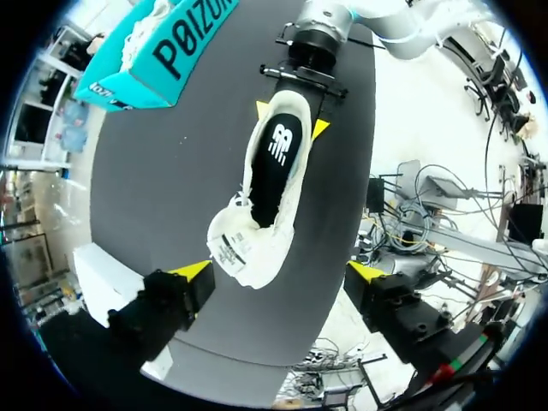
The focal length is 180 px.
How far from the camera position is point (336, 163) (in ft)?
0.978

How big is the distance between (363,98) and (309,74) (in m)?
0.139

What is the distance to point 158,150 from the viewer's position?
301 millimetres

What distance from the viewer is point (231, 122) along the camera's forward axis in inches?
11.66

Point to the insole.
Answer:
(274, 172)

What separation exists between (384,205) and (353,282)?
3.310ft

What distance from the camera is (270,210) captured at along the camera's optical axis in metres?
0.284

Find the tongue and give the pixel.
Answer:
[226,249]

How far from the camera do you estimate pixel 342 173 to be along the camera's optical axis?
299 mm

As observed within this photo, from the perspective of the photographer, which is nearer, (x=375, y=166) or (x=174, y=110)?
(x=174, y=110)

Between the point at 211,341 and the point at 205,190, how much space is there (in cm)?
37.1

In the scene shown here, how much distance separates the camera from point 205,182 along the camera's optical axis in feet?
0.995

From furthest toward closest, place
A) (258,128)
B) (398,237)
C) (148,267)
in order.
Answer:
(398,237)
(148,267)
(258,128)

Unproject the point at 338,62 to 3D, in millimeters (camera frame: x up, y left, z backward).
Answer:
(297, -131, -285)

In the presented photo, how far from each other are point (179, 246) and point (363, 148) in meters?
0.398

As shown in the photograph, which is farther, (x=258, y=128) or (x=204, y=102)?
(x=204, y=102)

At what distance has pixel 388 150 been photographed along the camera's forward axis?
1.016 m

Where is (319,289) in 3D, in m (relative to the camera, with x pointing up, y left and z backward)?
(-0.170, -0.082, -0.313)

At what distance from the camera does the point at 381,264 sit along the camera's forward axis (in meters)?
0.860
